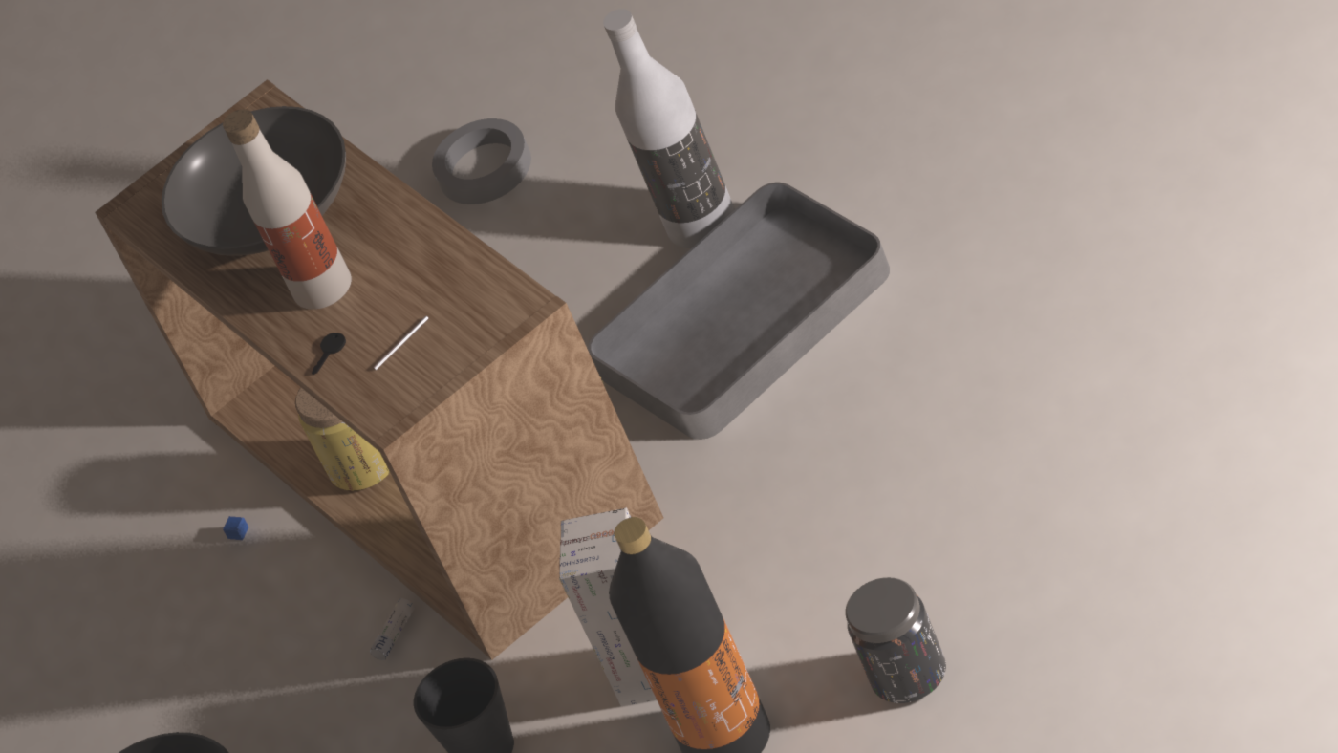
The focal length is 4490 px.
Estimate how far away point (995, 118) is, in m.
4.702
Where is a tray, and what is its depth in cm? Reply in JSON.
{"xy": [739, 310], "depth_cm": 461.9}
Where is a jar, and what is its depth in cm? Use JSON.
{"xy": [895, 640], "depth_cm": 414.7}
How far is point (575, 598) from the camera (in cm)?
419.4
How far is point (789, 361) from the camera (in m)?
4.542
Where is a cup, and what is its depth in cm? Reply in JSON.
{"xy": [464, 708], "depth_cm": 432.8}
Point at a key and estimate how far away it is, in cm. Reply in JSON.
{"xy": [330, 348], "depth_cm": 428.2}
